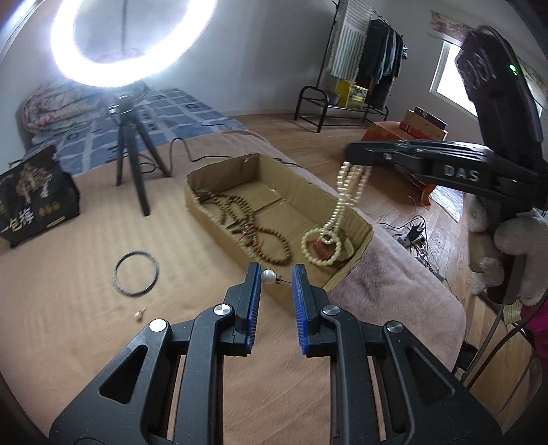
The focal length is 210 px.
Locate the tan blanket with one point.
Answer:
(69, 308)

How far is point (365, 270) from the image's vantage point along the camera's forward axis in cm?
30.9

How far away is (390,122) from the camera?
1.557 m

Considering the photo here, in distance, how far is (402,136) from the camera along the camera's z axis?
52.03 inches

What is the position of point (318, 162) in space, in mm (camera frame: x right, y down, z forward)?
(277, -341, 1295)

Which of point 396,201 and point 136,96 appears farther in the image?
point 396,201

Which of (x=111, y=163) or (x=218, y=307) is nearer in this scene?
(x=218, y=307)

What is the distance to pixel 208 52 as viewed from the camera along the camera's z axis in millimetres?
1184

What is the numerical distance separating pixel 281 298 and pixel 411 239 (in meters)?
0.882

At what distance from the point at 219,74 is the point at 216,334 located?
5.956 ft

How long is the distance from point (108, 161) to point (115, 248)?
0.338 metres

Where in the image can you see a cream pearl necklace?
(344, 202)

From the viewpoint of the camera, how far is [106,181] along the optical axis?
13.88 inches

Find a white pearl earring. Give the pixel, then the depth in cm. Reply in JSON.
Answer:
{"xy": [269, 276], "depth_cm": 11.9}

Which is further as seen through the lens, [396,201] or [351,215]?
[396,201]

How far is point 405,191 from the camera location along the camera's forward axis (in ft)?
4.201

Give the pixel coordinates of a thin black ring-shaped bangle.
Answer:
(136,273)

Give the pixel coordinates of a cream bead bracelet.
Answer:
[320, 248]

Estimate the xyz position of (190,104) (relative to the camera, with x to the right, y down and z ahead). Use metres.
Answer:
(-0.409, -0.542, 0.869)

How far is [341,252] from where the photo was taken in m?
0.302

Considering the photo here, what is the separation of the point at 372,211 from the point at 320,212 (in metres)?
0.796

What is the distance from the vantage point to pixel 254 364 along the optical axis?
0.187 metres
